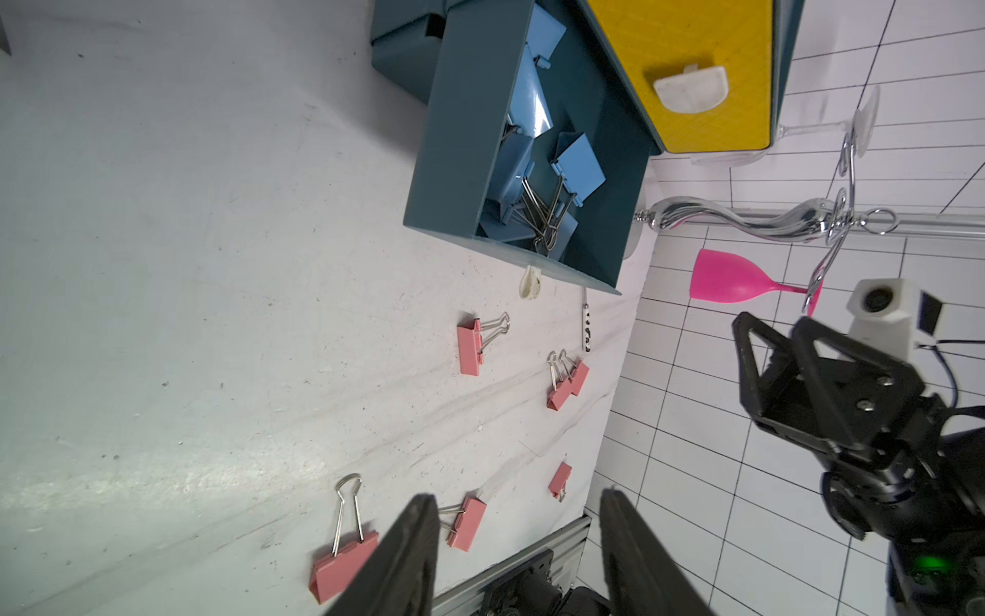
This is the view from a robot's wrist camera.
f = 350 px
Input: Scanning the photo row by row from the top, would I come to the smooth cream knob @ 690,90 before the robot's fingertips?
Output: Yes.
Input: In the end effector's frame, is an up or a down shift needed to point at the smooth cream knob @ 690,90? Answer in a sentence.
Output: In the tool frame, pointing straight at the smooth cream knob @ 690,90 requires the gripper to move up.
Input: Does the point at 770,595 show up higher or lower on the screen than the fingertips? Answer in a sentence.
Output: The point at 770,595 is lower in the camera image.
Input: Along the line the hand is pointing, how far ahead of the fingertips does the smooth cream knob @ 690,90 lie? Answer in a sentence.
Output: In the gripper's forward direction, the gap from the tips to the smooth cream knob @ 690,90 measures 16.0 cm.
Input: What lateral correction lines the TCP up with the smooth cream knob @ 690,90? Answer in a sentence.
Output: In the left-right direction, the smooth cream knob @ 690,90 is displaced from the claw by 10.1 cm right.
